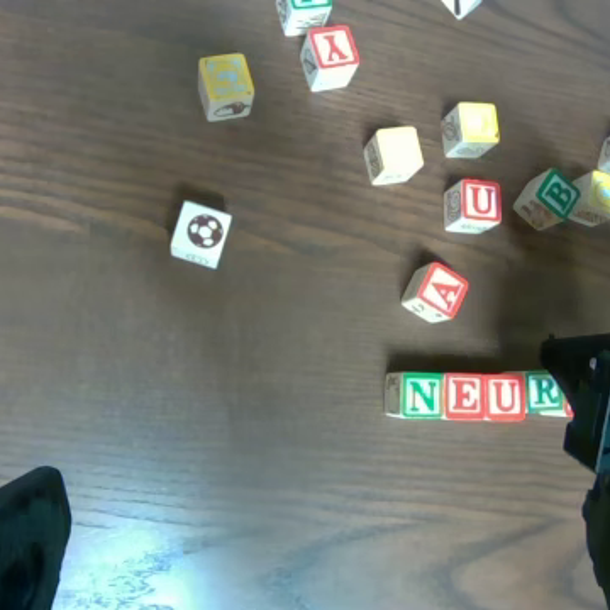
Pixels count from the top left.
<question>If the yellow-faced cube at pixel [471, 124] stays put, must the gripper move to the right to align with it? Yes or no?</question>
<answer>Yes</answer>
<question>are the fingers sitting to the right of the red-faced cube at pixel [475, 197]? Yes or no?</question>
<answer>No</answer>
